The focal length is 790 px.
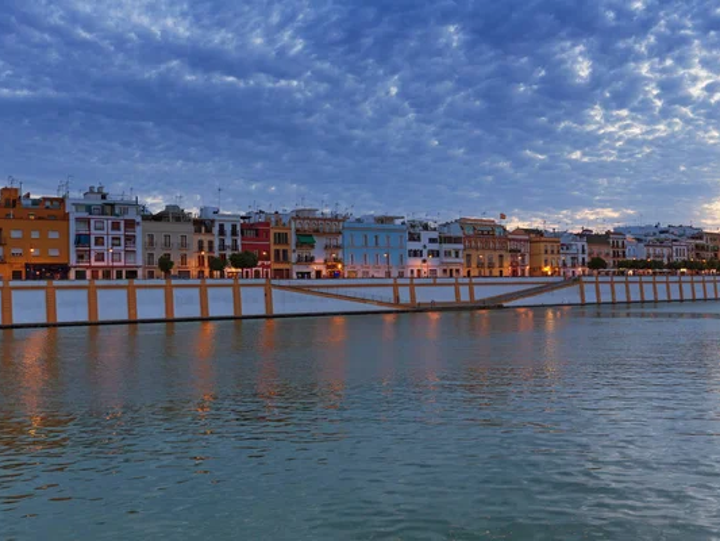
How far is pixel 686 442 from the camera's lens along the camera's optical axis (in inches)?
717

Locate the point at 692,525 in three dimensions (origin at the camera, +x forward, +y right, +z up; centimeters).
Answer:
(1255, 529, -405)

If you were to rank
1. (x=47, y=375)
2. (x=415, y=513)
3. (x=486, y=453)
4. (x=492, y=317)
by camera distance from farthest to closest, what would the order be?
(x=492, y=317) → (x=47, y=375) → (x=486, y=453) → (x=415, y=513)

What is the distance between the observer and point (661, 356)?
3814cm

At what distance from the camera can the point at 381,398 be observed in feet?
84.1

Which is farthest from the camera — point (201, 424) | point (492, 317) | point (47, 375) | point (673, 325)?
point (492, 317)

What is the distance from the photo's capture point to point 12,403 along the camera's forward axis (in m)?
25.8

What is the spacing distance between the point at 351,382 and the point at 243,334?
91.2 ft

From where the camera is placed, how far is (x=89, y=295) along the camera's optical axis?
228 feet

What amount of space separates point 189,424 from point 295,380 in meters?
9.46

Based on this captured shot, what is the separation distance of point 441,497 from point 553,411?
9.21 m

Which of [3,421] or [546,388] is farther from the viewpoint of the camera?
[546,388]

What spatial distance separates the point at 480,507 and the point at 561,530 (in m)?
1.62

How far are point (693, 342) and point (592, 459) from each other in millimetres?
32656

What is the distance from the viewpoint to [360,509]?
44.9 feet

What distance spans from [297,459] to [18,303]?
185 feet

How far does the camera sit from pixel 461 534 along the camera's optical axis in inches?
486

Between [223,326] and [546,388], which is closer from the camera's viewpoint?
[546,388]

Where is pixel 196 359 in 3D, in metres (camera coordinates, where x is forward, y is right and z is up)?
(39.31, -8.10, -4.39)

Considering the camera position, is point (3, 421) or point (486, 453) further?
point (3, 421)

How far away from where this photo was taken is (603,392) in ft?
85.3

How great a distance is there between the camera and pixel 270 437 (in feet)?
64.1

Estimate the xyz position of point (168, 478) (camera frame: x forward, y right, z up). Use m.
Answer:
(15.81, -3.82, -4.14)
